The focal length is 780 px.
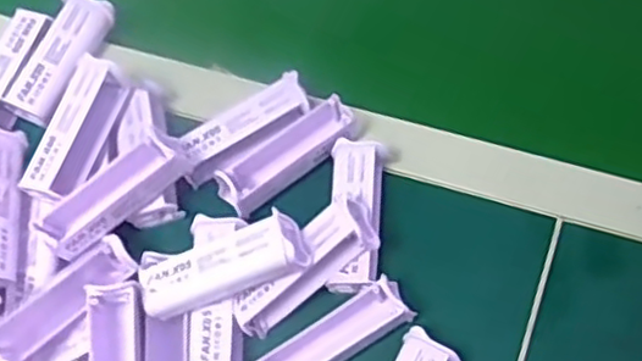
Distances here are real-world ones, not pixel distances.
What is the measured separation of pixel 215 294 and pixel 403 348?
0.120 m

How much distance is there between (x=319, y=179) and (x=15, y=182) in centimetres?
19.6

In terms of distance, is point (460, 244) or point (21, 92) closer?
point (460, 244)

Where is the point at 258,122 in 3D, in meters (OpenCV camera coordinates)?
(-0.042, -0.039, 0.547)

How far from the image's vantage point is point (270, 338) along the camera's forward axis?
0.501 metres

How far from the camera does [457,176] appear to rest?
21.08 inches

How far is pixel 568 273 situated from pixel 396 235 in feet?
0.387

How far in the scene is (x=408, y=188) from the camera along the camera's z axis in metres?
0.539

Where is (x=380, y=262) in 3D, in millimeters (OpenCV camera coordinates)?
(39, 54, 509)

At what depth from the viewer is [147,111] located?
56.8 centimetres

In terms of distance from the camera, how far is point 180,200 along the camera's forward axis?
1.832 feet

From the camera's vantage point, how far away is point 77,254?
523 millimetres

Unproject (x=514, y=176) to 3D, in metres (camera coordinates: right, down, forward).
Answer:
(0.134, -0.003, 0.527)

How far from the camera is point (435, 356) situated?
1.492 ft

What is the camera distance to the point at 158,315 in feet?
1.609

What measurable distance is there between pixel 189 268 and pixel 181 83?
0.593ft

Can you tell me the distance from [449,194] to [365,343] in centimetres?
12.2

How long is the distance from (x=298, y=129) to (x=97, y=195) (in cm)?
13.8

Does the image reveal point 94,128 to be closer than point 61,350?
No

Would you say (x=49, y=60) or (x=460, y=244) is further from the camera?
(x=49, y=60)

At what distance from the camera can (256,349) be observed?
0.501 metres

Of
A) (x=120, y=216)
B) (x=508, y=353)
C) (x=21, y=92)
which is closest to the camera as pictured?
(x=508, y=353)

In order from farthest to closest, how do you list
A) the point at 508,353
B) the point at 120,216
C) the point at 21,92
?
the point at 21,92 > the point at 120,216 > the point at 508,353
